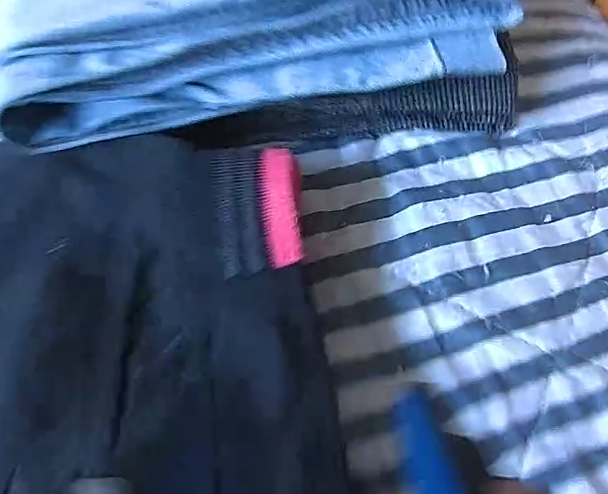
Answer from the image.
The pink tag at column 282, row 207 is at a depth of 209 mm.
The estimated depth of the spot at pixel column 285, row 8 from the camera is 206 mm.
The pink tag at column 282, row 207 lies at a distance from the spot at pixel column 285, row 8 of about 90 mm.
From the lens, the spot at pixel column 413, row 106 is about 236 mm away.
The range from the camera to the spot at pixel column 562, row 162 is 230 mm.
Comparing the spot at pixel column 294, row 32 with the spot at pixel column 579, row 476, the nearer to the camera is the spot at pixel column 579, row 476.
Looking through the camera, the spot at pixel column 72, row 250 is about 207 mm away.
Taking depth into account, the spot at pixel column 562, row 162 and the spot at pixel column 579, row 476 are 152 mm apart.
